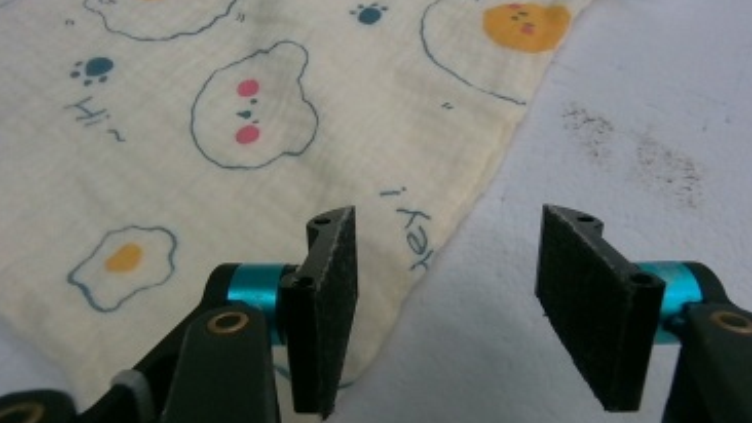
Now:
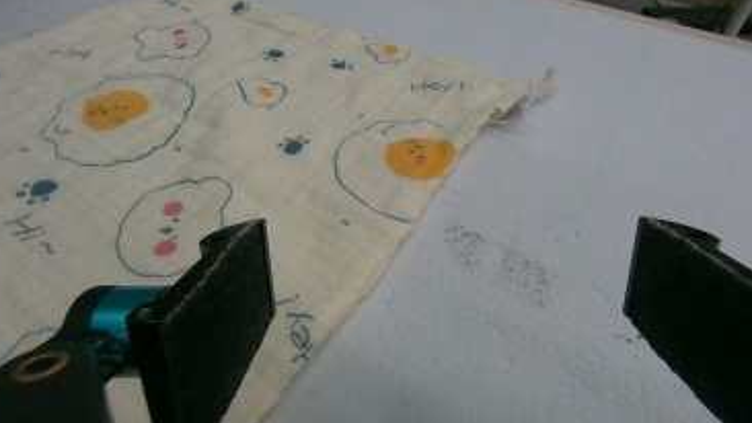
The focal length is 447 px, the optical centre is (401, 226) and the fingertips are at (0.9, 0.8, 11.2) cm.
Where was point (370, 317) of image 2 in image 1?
[483, 216]
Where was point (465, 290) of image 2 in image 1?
[595, 186]
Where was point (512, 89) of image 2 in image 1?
out of view
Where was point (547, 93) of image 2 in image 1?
out of view
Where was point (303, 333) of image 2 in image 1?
[420, 236]
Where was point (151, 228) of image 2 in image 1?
[227, 112]
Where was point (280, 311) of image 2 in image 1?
[390, 206]
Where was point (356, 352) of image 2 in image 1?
[470, 256]
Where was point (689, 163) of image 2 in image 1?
out of view
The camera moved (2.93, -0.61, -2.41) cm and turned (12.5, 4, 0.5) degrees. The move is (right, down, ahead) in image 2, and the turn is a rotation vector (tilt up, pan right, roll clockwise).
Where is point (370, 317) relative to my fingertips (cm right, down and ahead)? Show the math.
In image 1: (483, 216)
Lens distortion: small
Without the rotation = (483, 216) rotated by (-12.5, -4, -0.5) degrees = (453, 314)
Shift in x = 453 - 370 = 83 px
Pixels from centre = 453 - 401 = 52 px
Depth = (focal length × move right - pixels from centre × move ahead) / shift = (447 × 2.93 - 52 × (-2.41)) / 83 = (1309.71 - (-125.32)) / 83 = 1435.03 / 83 = 17.3 cm
Right of the camera = (x - centre x) × depth / focal length = (370 - 401) × 17.3 / 447 = -1.2 cm
Down from the camera = (y - centre y) × depth / focal length = (317 - 226) × 17.3 / 447 = 3.5 cm
From the fingertips = (right, down, depth) - fingertips = (-1.2, 3.5, 17.3) - (0.9, 0.8, 11.2) = (-2.1, 2.7, 6.1) cm
If I closed now, would that point be between the fingertips? no
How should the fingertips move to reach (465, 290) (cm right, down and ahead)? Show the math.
In image 1: (595, 186)
Lens distortion: small
Without the rotation = (595, 186) rotated by (-12.5, -4, -0.5) degrees = (560, 282)
Shift in x = 560 - 465 = 95 px
Pixels from centre = 560 - 401 = 159 px
Depth = (focal length × move right - pixels from centre × move ahead) / shift = (447 × 2.93 - 159 × (-2.41)) / 95 = (1309.71 - (-383.19)) / 95 = 1692.9 / 95 = 17.8 cm
Right of the camera = (x - centre x) × depth / focal length = (465 - 401) × 17.8 / 447 = 2.5 cm
Down from the camera = (y - centre y) × depth / focal length = (290 - 226) × 17.8 / 447 = 2.5 cm
From the fingertips = (right, down, depth) - fingertips = (2.5, 2.5, 17.8) - (0.9, 0.8, 11.2) = (1.6, 1.7, 6.6) cm
If I closed now, would that point be between the fingertips? no
